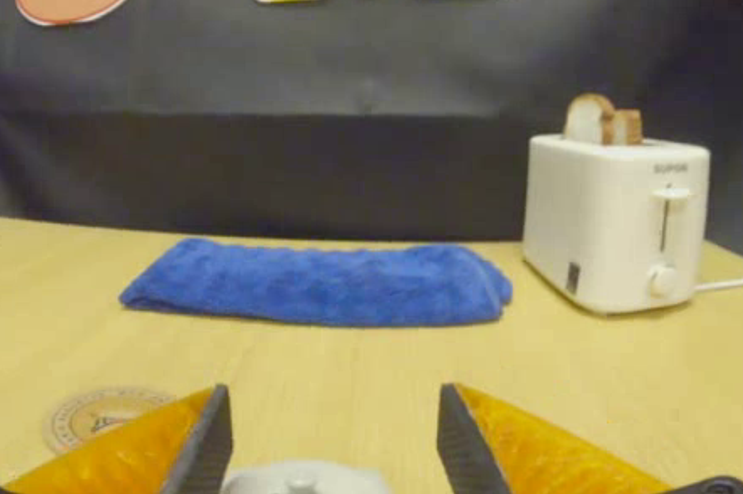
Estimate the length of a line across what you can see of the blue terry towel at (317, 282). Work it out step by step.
Actual span ≈ 36.7 cm
Edge pixels: (139, 278), (512, 288)
Apparent span = √((512 - 139)² + (288 - 278)²) = 373 px
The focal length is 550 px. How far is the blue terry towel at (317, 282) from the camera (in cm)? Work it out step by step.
Depth = focal length × actual span / apparent span = 550 × 36.7 / 373 = 54.1 cm
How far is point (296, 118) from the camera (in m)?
0.751
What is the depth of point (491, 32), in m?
0.669
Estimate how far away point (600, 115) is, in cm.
53.0
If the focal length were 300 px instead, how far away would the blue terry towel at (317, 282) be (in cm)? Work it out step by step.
Depth = focal length × actual span / apparent span = 300 × 36.7 / 373 = 29.5 cm
